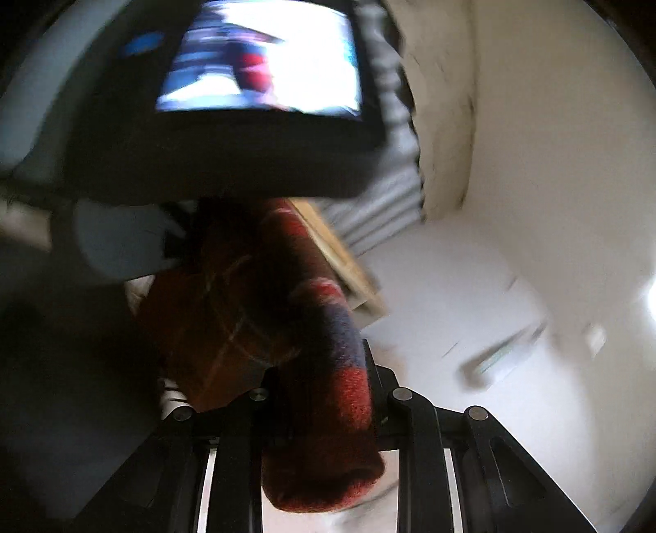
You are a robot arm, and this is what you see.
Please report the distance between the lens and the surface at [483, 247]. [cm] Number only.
108.8
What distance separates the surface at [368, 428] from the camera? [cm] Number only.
6.4
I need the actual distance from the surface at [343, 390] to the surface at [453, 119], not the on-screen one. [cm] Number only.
93.8
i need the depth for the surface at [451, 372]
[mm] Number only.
988
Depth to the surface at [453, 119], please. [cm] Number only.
66.7
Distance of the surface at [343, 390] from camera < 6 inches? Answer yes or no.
yes
